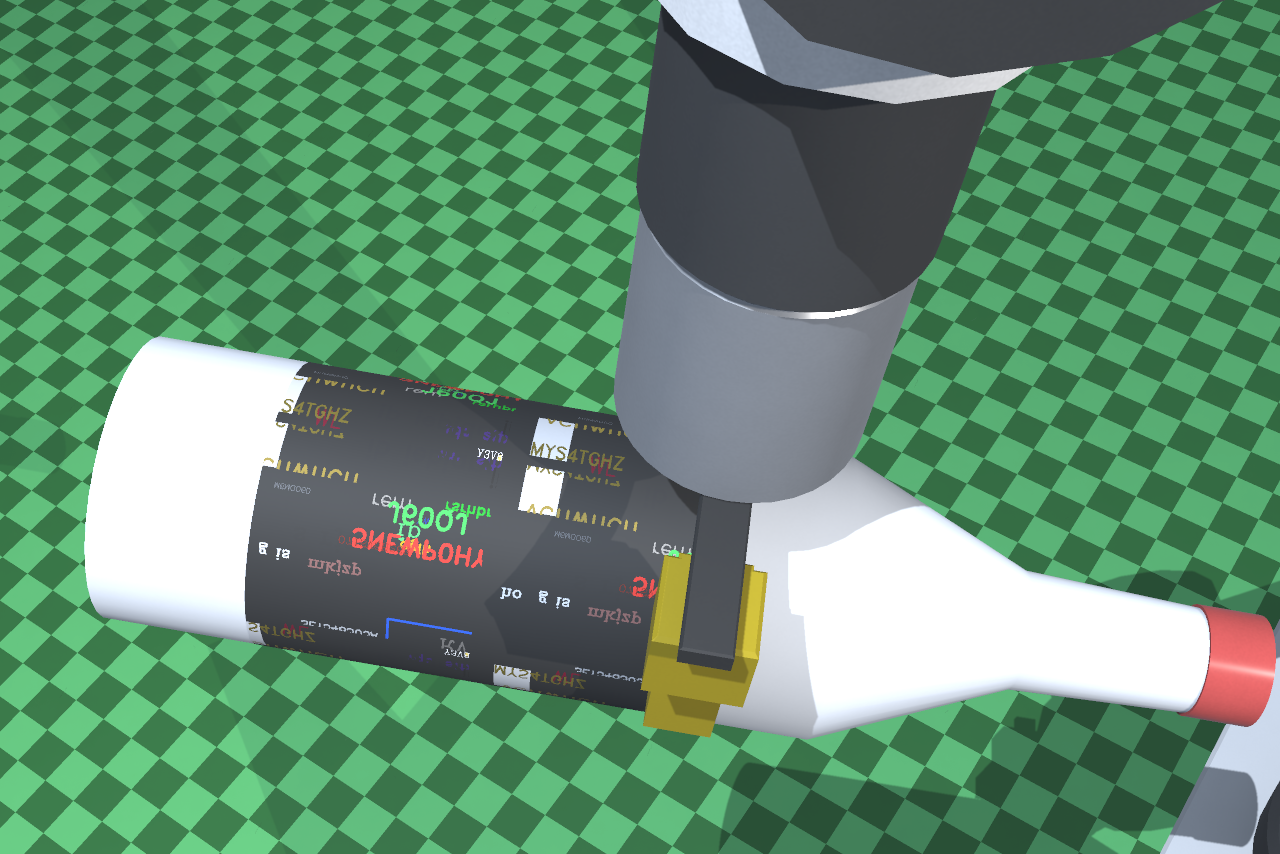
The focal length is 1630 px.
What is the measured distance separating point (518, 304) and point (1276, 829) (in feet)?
4.942

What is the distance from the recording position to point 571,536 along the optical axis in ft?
1.302

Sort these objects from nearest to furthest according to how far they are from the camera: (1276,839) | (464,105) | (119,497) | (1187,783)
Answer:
(119,497) < (1276,839) < (1187,783) < (464,105)

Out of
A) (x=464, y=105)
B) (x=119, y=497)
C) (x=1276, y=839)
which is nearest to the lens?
(x=119, y=497)

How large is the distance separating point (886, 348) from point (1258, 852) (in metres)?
0.499

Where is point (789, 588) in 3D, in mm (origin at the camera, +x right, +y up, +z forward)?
(36, -39, 396)

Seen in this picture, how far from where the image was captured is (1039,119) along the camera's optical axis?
2.275m

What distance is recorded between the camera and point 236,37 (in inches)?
97.80

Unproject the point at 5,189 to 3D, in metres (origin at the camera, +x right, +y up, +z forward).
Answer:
(-0.897, 0.336, 2.305)

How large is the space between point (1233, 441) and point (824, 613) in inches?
65.32

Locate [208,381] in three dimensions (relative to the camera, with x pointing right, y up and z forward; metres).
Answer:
(-0.108, 0.011, 0.409)

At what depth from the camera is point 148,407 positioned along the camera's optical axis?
0.402 metres

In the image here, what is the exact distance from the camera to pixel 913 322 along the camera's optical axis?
2061 mm

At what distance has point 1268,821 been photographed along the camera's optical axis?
2.363ft

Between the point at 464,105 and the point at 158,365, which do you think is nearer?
the point at 158,365

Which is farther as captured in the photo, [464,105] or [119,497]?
[464,105]

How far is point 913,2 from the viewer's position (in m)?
0.214

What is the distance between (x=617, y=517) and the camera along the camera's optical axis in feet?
1.308

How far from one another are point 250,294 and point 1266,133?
139.4 cm

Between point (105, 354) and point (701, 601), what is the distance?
190.2 centimetres

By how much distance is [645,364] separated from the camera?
1.119ft

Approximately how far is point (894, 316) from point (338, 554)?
6.04 inches
